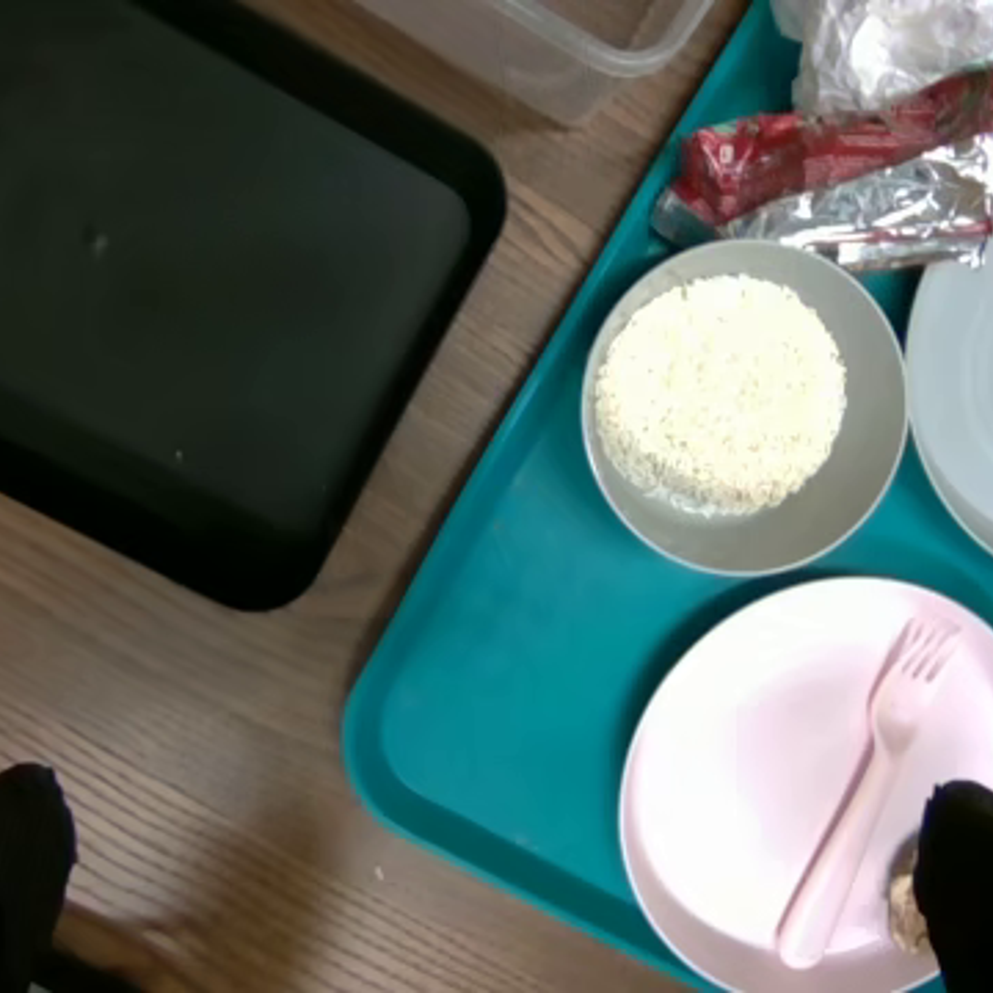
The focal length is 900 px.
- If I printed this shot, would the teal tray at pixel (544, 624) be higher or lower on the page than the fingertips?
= Higher.
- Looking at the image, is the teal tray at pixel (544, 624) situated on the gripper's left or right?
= right
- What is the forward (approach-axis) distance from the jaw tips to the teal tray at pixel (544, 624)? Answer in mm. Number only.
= 239
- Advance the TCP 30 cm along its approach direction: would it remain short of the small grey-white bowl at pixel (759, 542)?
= No.
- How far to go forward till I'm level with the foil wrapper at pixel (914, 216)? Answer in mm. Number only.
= 264
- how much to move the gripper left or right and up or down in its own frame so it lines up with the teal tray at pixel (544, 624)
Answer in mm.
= right by 20, then down by 138
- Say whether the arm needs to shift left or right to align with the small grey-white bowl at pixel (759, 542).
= right
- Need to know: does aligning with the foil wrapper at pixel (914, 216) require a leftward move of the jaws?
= No.
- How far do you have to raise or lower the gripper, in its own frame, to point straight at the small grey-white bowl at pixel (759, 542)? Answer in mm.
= down by 99
